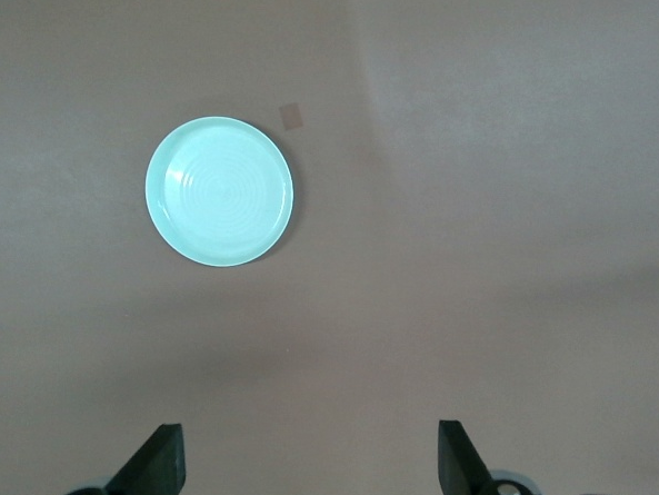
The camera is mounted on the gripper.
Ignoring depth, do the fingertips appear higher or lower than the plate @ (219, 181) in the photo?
lower
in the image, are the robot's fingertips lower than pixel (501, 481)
no
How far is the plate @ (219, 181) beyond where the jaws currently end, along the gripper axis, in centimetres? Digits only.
39.8
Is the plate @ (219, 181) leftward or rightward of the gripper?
left
